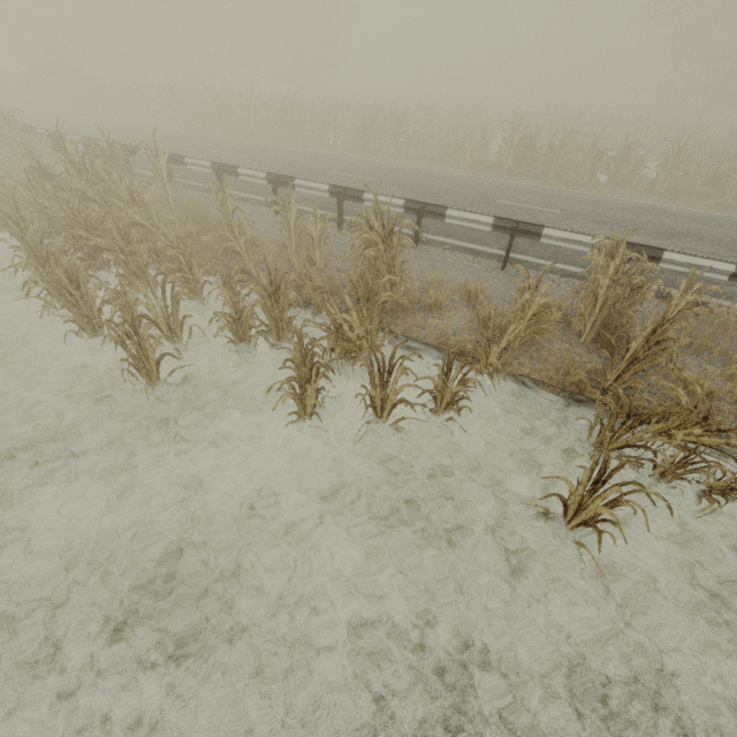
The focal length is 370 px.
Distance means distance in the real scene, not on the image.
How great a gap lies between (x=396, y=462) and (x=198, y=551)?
7.96 feet

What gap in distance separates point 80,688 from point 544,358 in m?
6.10

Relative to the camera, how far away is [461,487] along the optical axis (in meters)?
4.52

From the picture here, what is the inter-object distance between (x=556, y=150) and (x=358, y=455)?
15.0 m

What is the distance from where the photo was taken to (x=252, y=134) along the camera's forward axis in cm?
2034

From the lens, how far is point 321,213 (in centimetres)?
966

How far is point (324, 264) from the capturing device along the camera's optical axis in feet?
24.8

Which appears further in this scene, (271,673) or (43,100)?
(43,100)

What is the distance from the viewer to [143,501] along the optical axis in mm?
4203

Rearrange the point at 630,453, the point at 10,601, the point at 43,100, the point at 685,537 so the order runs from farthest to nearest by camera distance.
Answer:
the point at 43,100 → the point at 630,453 → the point at 685,537 → the point at 10,601

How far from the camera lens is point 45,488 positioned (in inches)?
168

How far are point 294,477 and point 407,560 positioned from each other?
1630 mm

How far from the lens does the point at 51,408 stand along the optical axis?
17.2 feet

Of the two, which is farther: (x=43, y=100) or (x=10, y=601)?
(x=43, y=100)

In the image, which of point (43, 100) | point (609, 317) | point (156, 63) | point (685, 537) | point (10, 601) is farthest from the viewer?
point (156, 63)

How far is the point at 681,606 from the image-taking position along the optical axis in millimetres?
3600

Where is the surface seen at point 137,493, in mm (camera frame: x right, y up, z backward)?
(-2680, -1450, -4277)

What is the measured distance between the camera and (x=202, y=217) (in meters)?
8.55

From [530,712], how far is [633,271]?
516cm

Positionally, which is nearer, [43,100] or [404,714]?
[404,714]

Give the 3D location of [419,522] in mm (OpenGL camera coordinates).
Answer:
(577, -1732, -4152)
